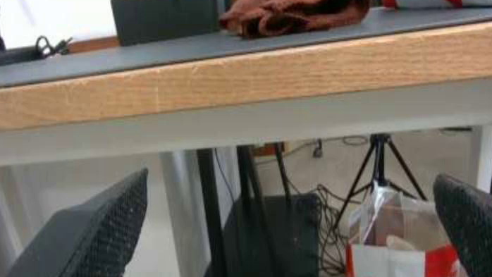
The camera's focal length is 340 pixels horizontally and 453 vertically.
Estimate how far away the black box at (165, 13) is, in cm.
73.6
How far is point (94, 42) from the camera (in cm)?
87.0
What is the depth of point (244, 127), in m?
0.24
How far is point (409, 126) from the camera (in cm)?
23.0
